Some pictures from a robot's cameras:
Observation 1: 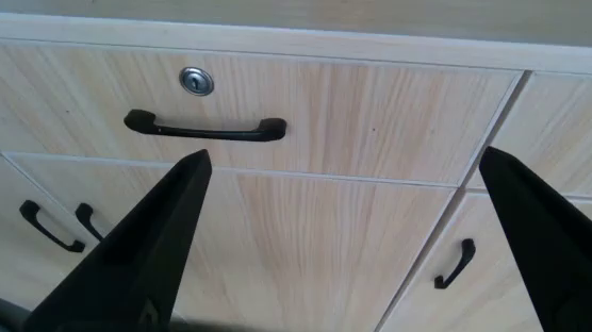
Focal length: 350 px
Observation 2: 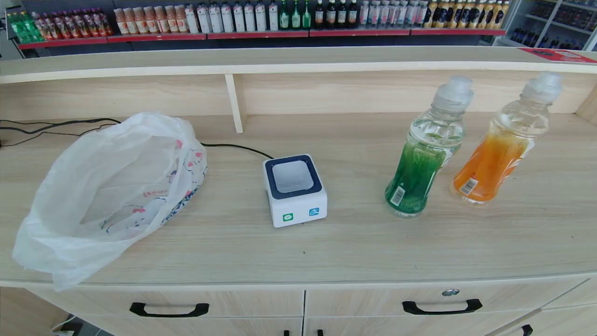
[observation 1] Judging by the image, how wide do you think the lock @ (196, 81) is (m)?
0.026
